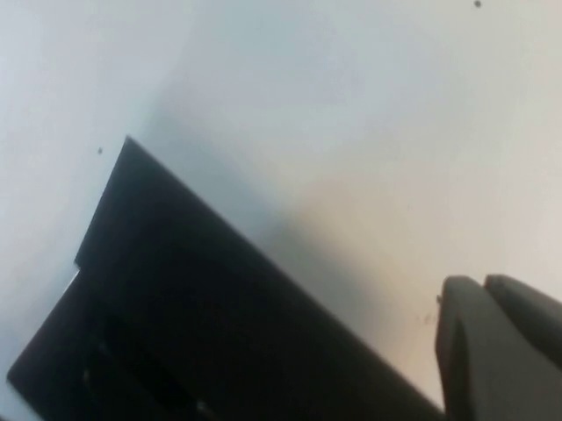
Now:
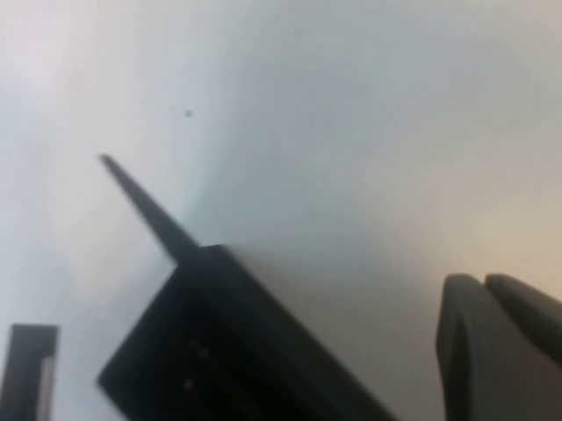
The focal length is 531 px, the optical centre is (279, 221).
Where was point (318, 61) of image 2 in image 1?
[207, 108]
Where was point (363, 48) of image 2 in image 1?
[241, 100]
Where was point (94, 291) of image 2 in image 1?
[13, 299]
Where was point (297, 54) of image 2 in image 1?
[191, 102]
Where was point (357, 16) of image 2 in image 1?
[236, 76]
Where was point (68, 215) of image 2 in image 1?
out of view
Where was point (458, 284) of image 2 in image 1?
on the gripper
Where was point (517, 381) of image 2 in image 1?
on the gripper
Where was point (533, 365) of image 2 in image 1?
on the gripper
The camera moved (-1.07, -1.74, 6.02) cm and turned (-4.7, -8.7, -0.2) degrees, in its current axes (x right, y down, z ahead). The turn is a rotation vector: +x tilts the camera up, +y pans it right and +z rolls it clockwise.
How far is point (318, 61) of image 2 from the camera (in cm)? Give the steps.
Same point in image 1: (207, 108)
Lens distortion: small
Corrected for the turn = (207, 108) rotated by (4.7, 8.7, 0.2) degrees = (288, 63)
Parallax in x = 288 - 318 = -30 px
Pixels from centre = 288 - 279 = 9 px
Depth = (focal length · move right - pixels from centre · move ahead) / parallax = (531 · (-1.07) - 9 · 6.02) / (-30) = (-568.17 - 54.18) / (-30) = -622.35 / (-30) = 20.7 cm
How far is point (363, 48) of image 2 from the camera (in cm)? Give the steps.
Same point in image 1: (241, 100)
Lens distortion: small
Corrected for the turn = (241, 100) rotated by (4.7, 8.7, 0.2) degrees = (322, 53)
Parallax in x = 322 - 363 = -41 px
Pixels from centre = 322 - 279 = 43 px
Depth = (focal length · move right - pixels from centre · move ahead) / parallax = (531 · (-1.07) - 43 · 6.02) / (-41) = (-568.17 - 258.86) / (-41) = -827.03 / (-41) = 20.2 cm
